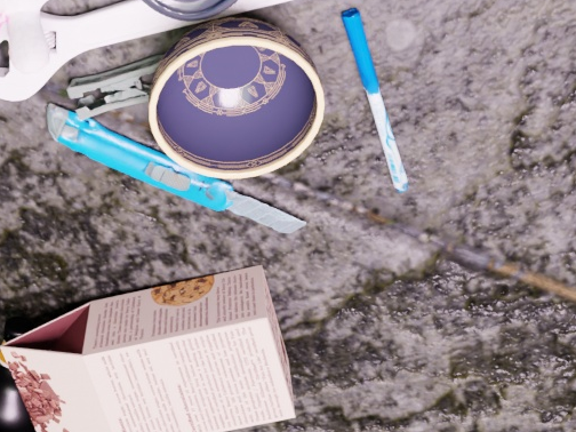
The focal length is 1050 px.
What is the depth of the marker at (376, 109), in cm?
71.9
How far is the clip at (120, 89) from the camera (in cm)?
72.7
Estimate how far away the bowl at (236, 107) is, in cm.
69.2
